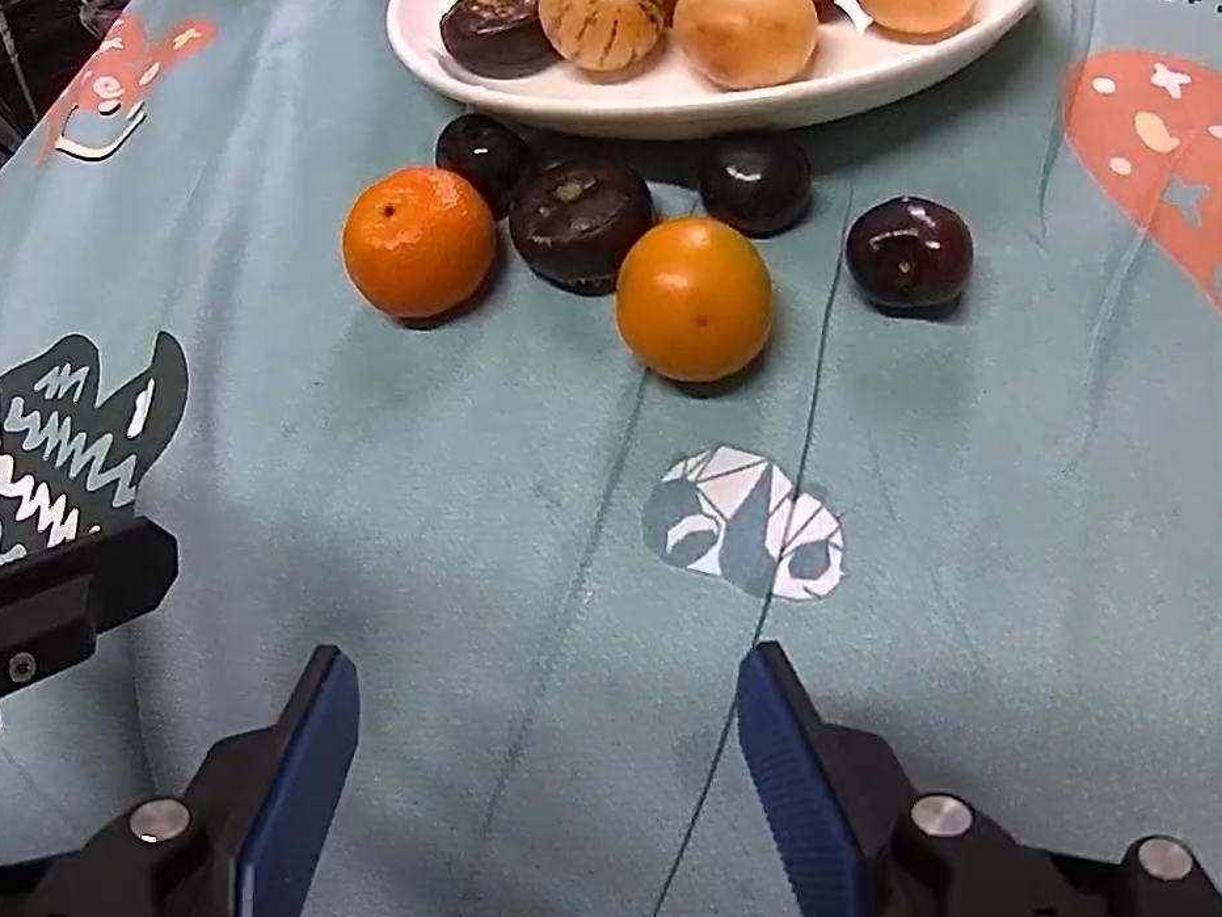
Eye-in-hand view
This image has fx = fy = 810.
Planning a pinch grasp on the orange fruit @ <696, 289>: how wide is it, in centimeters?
3.6 cm wide.
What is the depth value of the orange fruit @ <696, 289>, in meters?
About 0.174 m.
